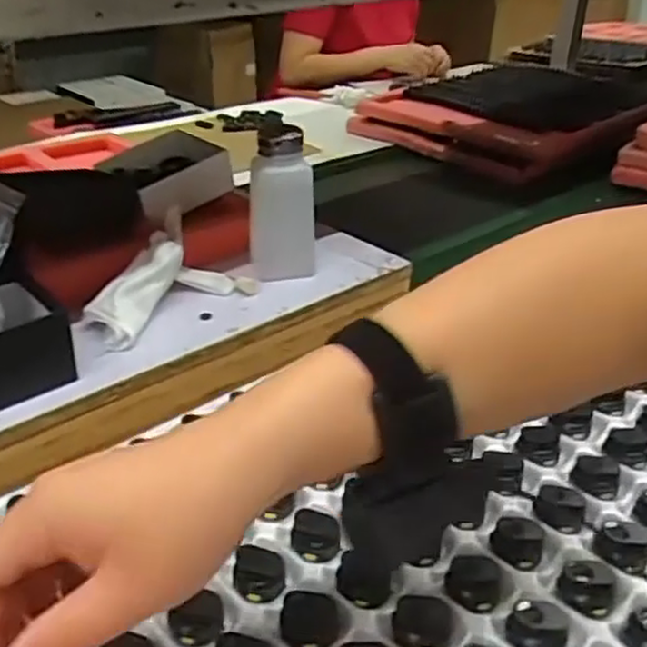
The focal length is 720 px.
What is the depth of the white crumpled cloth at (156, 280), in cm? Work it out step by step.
Endpoints: (180, 214), (79, 327)
Physical size ≈ 13.0 cm
Size in the image = sqrt((180 - 79)^2 + (327 - 214)^2) = 152 px
Depth = focal length * physical size / size in the image = 720 * 13.0 / 152 = 61.6 cm
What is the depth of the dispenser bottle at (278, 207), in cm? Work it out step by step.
Endpoints: (275, 112), (274, 281)
Physical size ≈ 15.4 cm
Size in the image = sqrt((275 - 274)^2 + (281 - 112)^2) = 169 px
Depth = focal length * physical size / size in the image = 720 * 15.4 / 169 = 65.6 cm
